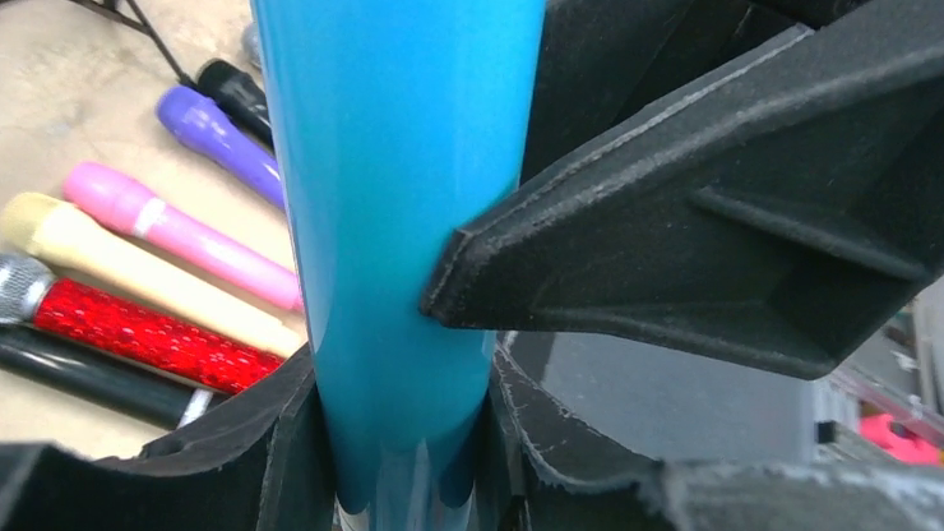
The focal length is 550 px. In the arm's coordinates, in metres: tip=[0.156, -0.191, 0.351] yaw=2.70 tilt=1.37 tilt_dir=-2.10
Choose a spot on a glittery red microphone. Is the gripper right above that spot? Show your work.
Glittery red microphone: at (12, 290)
Going straight down, the gripper lands at: (411, 338)
Gap right in the picture ≈ -0.182 m
Gap up in the picture ≈ 0.104 m
Picture right, in the arm's axes = (cos(yaw), sin(yaw)) = (cos(2.70), sin(2.70)) = (-0.904, 0.427)
Picture up, in the arm's axes = (-sin(yaw), cos(yaw)) = (-0.427, -0.904)
Move = gap right × picture right + gap up × picture up = -0.182 × (-0.904, 0.427) + 0.104 × (-0.427, -0.904) = (0.120, -0.172) m
Target = tip + move = (0.156, -0.191) + (0.120, -0.172) = (0.276, -0.363) m
Distance to move = √(0.120² + (-0.172)²) = 0.210 m
Lined up (within 0.02 m)? 0.210 ≥ 0.02, so no
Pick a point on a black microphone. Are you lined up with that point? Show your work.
Black microphone: at (31, 352)
Going straight down, the gripper lands at: (411, 338)
Gap right in the picture ≈ -0.163 m
Gap up in the picture ≈ 0.068 m, ignoring height (the point only appears below the landing spot because of the viewpoint)
Picture right, in the arm's axes = (cos(yaw), sin(yaw)) = (cos(2.70), sin(2.70)) = (-0.904, 0.427)
Picture up, in the arm's axes = (-sin(yaw), cos(yaw)) = (-0.427, -0.904)
Move = gap right × picture right + gap up × picture up = -0.163 × (-0.904, 0.427) + 0.068 × (-0.427, -0.904) = (0.118, -0.131) m
Target = tip + move = (0.156, -0.191) + (0.118, -0.131) = (0.274, -0.322) m
Distance to move = √(0.118² + (-0.131)²) = 0.176 m
Lined up (within 0.02 m)? 0.176 ≥ 0.02, so no
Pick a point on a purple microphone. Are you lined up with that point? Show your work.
Purple microphone: at (193, 118)
Going straight down, the gripper lands at: (411, 338)
Gap right in the picture ≈ -0.104 m
Gap up in the picture ≈ 0.285 m
Picture right, in the arm's axes = (cos(yaw), sin(yaw)) = (cos(2.70), sin(2.70)) = (-0.904, 0.427)
Picture up, in the arm's axes = (-sin(yaw), cos(yaw)) = (-0.427, -0.904)
Move = gap right × picture right + gap up × picture up = -0.104 × (-0.904, 0.427) + 0.285 × (-0.427, -0.904) = (-0.028, -0.302) m
Target = tip + move = (0.156, -0.191) + (-0.028, -0.302) = (0.128, -0.493) m
Distance to move = √((-0.028)² + (-0.302)²) = 0.303 m
Lined up (within 0.02 m)? 0.303 ≥ 0.02, so no
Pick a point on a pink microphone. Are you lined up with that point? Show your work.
Pink microphone: at (121, 203)
Going straight down, the gripper lands at: (411, 338)
Gap right in the picture ≈ -0.136 m
Gap up in the picture ≈ 0.190 m
Picture right, in the arm's axes = (cos(yaw), sin(yaw)) = (cos(2.70), sin(2.70)) = (-0.904, 0.427)
Picture up, in the arm's axes = (-sin(yaw), cos(yaw)) = (-0.427, -0.904)
Move = gap right × picture right + gap up × picture up = -0.136 × (-0.904, 0.427) + 0.190 × (-0.427, -0.904) = (0.042, -0.230) m
Target = tip + move = (0.156, -0.191) + (0.042, -0.230) = (0.198, -0.421) m
Distance to move = √(0.042² + (-0.230)²) = 0.234 m
Lined up (within 0.02 m)? 0.234 ≥ 0.02, so no
